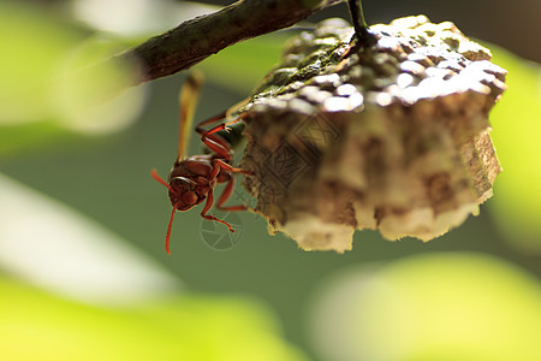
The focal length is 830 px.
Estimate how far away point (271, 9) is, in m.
0.077
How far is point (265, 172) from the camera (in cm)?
8.4
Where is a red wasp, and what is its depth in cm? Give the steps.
Position in the image: (200, 167)
Edges: (168, 252), (200, 76)
Apparent span = sqrt((200 - 168)^2 + (252 - 76)^2) = 179 px
True span: about 2.4 cm
Distance from the camera = focal length * true span / apparent span = 830 * 2.4 / 179 = 11.1 cm
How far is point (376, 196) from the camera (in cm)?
7.8
